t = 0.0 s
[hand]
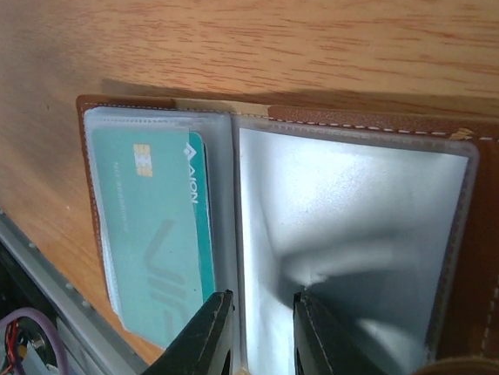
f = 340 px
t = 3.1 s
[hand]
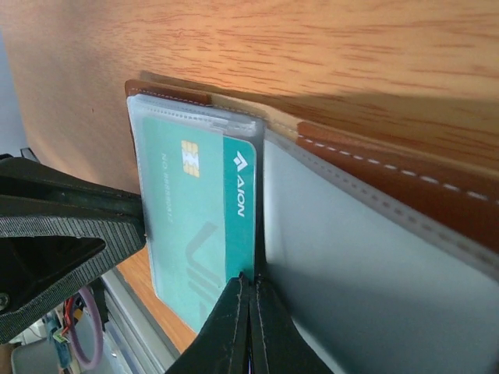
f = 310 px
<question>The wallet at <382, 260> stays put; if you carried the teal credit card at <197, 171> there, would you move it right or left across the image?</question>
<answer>right</answer>
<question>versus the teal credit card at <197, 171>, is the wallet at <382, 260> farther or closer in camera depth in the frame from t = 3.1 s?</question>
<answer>closer</answer>
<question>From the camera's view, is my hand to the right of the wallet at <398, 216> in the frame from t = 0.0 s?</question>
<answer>no</answer>
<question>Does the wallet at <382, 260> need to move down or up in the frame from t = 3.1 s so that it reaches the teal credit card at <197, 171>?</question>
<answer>up</answer>
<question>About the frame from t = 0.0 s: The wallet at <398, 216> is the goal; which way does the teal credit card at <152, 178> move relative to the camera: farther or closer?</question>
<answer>closer</answer>
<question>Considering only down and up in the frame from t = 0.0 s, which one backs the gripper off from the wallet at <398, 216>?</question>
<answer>down</answer>
